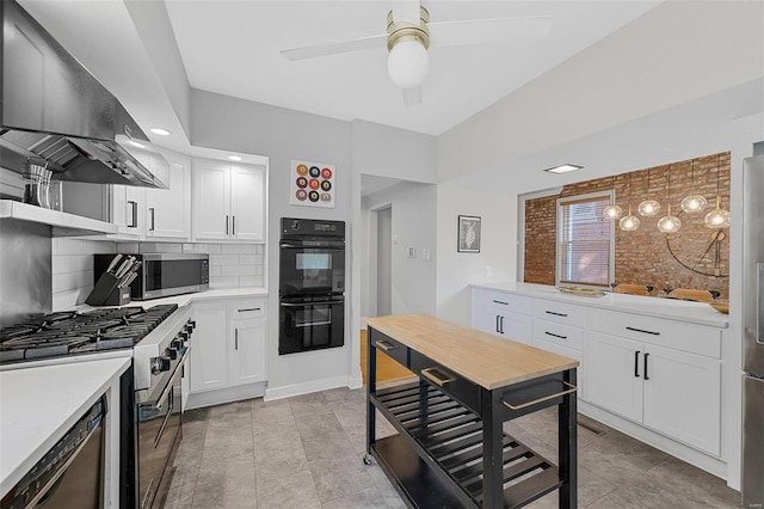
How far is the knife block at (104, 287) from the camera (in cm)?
224.8
